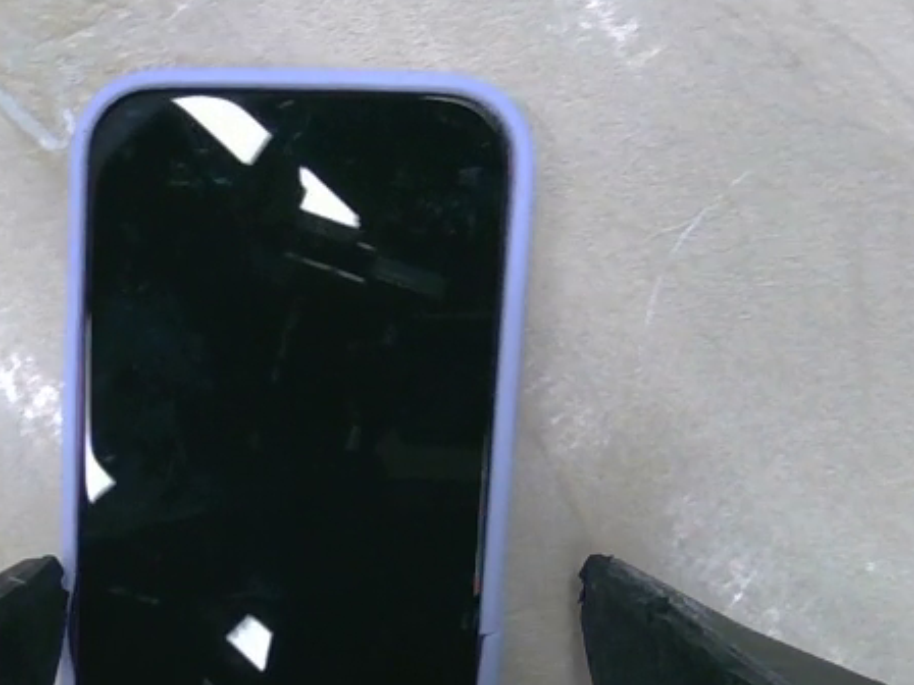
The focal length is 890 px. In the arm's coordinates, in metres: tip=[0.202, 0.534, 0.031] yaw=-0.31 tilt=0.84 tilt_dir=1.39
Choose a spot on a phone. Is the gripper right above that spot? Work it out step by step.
Phone: at (294, 500)
Going straight down, the gripper lands at: (321, 623)
Offset right in the image: about -0.005 m
Offset up in the image: about 0.021 m
Image right, in the arm's axes = (cos(yaw), sin(yaw)) = (cos(-0.31), sin(-0.31)) = (0.952, -0.305)
Image up, in the arm's axes = (-sin(yaw), cos(yaw)) = (0.305, 0.952)
Move = offset right * image right + offset up * image up = -0.005 * (0.952, -0.305) + 0.021 * (0.305, 0.952) = (0.002, 0.022) m
Target = tip + move = (0.202, 0.534) + (0.002, 0.022) = (0.204, 0.556) m
Distance to move = sqrt(0.002^2 + 0.022^2) = 0.022 m
Lined up (within 0.02 m)? 0.022 >= 0.02, so no
